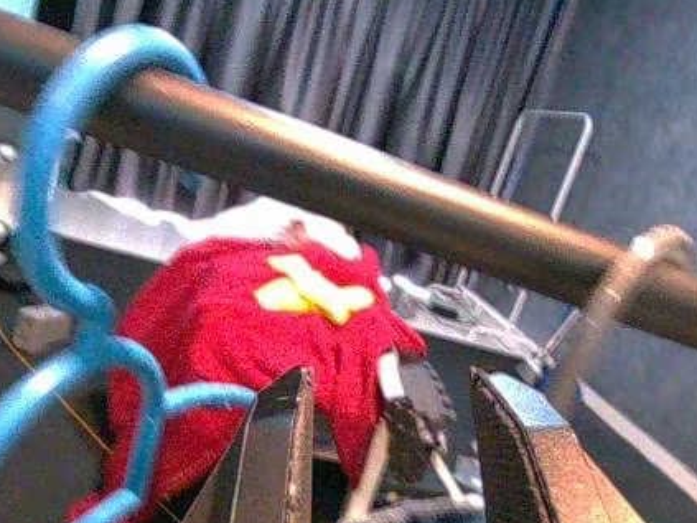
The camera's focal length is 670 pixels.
Ranking the point at 279,329 and the point at 402,190 by depth, the farther comes out as the point at 279,329.
Ranking the point at 541,429 and the point at 399,182 by depth, the farther comes out as the point at 399,182.
Ranking the point at 623,515 and the point at 587,268 by depth, the farther comes out as the point at 587,268.
Looking through the camera, the point at 378,362 is about 50 inches away.
